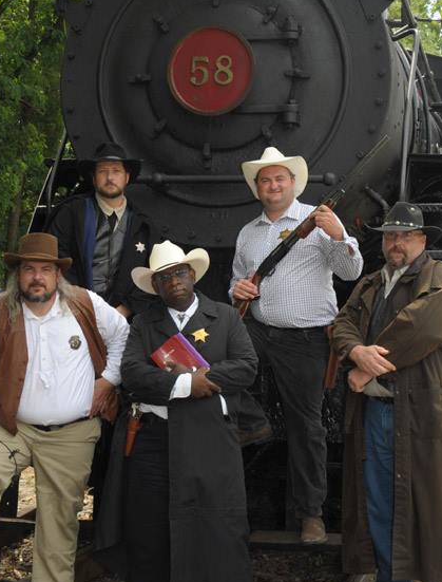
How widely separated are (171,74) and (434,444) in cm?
227

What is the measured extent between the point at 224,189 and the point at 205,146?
24cm

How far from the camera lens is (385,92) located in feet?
16.2

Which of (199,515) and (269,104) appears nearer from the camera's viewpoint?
(199,515)

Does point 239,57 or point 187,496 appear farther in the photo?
point 239,57

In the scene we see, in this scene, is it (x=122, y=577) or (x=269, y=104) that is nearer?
(x=122, y=577)

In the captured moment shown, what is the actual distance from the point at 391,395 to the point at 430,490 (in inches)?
15.5

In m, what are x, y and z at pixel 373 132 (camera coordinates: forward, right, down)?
(4.91, 0.74, -0.77)

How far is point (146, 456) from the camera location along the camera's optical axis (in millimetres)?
4044

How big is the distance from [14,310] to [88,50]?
71.0 inches

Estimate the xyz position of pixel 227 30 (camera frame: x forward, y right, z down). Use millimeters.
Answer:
(5022, 30, -1289)

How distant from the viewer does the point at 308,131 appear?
16.5 ft

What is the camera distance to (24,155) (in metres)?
13.6

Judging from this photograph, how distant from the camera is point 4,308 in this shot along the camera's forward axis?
4.19 metres

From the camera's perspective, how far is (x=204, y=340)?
4.05 meters

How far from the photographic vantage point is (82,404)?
426 cm

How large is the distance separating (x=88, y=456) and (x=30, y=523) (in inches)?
37.2

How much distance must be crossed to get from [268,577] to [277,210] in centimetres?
180

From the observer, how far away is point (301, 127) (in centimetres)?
504

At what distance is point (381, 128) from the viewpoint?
4914 mm

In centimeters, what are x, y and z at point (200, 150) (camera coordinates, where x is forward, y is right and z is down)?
(517, -10, -71)
